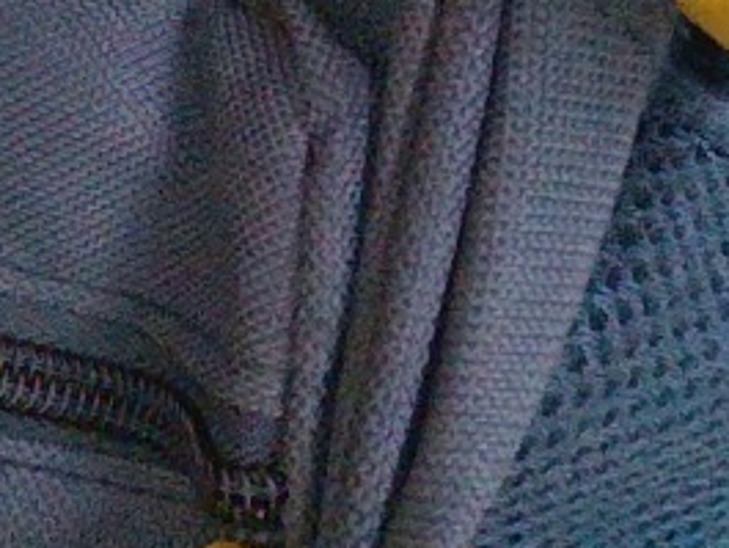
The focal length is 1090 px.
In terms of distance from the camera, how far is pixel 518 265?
7.4 cm

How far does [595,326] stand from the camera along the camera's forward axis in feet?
0.29

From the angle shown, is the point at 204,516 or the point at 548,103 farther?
the point at 204,516

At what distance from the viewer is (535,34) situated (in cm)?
7.4

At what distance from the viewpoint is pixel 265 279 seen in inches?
3.25

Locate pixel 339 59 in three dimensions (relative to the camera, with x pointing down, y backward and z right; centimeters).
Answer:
(-1.6, -8.1, -0.2)

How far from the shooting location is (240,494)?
8.3 cm

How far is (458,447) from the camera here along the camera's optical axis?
2.84 inches

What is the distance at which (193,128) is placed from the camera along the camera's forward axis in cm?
9.1

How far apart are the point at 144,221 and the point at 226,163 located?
11 mm

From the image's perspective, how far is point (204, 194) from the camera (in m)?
0.09

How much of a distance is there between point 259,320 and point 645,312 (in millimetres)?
32

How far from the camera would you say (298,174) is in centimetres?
8.2

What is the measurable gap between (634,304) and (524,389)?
20 mm

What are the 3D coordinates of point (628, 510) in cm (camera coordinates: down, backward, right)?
(2.1, -10.0, 2.3)

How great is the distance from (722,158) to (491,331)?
3.1 cm

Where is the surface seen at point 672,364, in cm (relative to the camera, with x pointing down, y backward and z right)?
(0.7, -9.3, 2.6)

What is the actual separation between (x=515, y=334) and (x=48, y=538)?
1.85 inches

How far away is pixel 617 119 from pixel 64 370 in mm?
52

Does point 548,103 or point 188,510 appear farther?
point 188,510
